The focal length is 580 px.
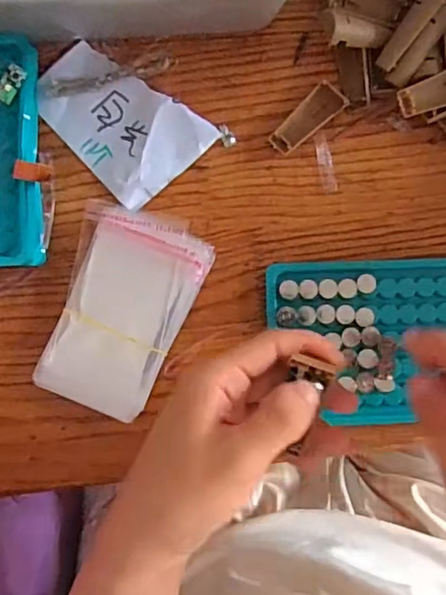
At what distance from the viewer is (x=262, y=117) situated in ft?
1.134

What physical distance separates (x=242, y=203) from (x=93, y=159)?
0.303 feet

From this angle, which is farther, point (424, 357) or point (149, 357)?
point (149, 357)

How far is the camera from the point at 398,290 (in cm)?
33.9

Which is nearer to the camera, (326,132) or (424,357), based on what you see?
(424,357)

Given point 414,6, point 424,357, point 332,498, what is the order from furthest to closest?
point 332,498 > point 414,6 > point 424,357

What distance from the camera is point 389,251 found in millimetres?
343

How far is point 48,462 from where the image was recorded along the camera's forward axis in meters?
0.344

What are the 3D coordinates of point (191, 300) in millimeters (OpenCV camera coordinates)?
(-18, 2, 338)

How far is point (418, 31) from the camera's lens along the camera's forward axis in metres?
0.315

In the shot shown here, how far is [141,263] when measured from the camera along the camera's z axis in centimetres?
33.4

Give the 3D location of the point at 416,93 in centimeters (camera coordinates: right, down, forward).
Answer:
(11.2, -11.8, 32.3)

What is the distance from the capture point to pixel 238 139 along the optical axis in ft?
1.132

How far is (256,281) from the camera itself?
345mm

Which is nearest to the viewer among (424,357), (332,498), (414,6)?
(424,357)

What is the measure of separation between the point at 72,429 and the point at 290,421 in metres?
0.157

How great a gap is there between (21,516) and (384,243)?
0.280 m

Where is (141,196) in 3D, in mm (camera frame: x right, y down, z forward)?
(-48, -60, 342)

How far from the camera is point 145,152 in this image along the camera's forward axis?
1.117ft

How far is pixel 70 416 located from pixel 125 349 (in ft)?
0.165

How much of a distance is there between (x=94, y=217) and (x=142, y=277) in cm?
4.4

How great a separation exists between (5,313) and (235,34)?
0.713 ft
